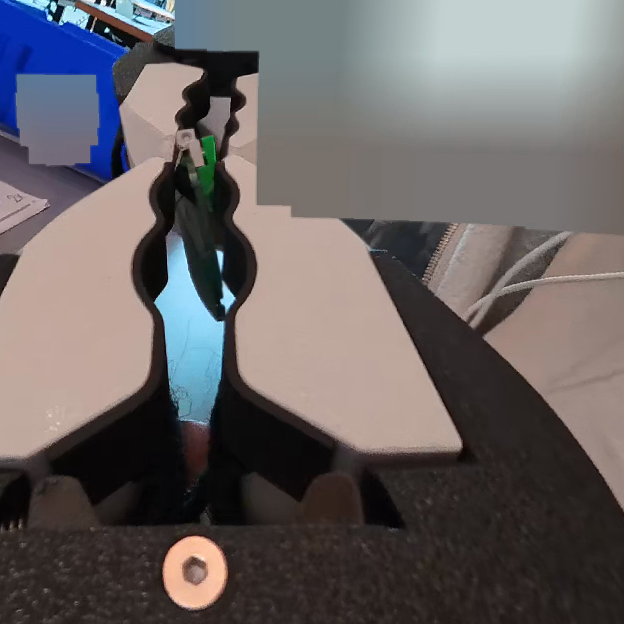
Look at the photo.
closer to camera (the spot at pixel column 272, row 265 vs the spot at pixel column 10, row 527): spot at pixel column 10, row 527
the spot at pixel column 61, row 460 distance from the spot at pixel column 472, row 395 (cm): 5.3
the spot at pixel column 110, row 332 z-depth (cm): 7.7
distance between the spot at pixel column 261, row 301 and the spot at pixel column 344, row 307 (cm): 1.3
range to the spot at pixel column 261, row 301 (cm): 8.6
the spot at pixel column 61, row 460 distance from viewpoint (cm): 6.4
